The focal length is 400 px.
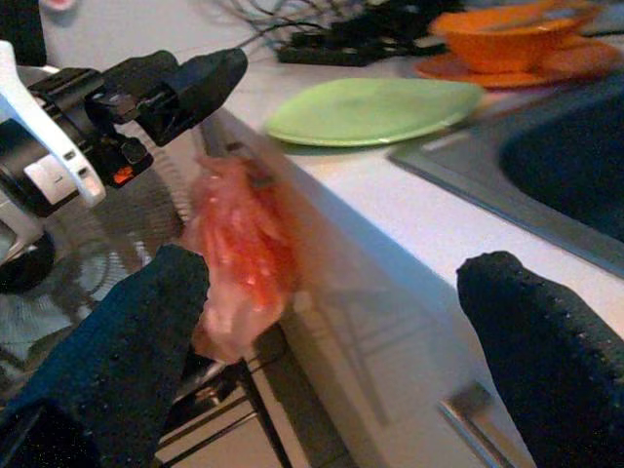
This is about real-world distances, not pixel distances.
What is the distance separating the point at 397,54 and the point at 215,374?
62.0 centimetres

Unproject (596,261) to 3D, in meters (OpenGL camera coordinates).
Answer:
(0.152, -0.017, -0.202)

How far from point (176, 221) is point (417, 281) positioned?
0.448 metres

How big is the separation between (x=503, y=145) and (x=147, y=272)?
1.086ft

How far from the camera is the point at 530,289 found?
0.076 meters

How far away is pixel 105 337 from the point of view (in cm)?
6.4

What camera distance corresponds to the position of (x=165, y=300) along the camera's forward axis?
0.079 meters

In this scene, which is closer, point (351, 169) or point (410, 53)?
point (351, 169)

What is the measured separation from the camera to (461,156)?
32.0cm

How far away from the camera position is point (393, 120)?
0.412 m

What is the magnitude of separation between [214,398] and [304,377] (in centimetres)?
32.7

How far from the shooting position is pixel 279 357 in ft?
3.314

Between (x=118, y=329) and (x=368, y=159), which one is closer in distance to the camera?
(x=118, y=329)

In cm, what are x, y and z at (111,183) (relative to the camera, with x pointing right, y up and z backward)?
(-11.0, 2.5, -21.6)

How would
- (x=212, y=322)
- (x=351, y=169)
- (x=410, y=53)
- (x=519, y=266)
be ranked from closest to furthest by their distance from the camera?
(x=519, y=266) < (x=351, y=169) < (x=212, y=322) < (x=410, y=53)

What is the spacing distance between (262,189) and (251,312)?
0.555ft

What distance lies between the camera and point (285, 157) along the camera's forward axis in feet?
1.314

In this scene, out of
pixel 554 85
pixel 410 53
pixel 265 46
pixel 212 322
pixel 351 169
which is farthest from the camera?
pixel 265 46

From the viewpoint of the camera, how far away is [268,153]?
0.458m

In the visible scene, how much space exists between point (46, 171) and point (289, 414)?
33.01 inches

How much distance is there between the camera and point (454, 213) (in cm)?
26.3

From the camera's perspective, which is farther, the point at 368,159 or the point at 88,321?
the point at 368,159

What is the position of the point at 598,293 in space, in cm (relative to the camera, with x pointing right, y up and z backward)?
(14.1, -3.2, -18.7)
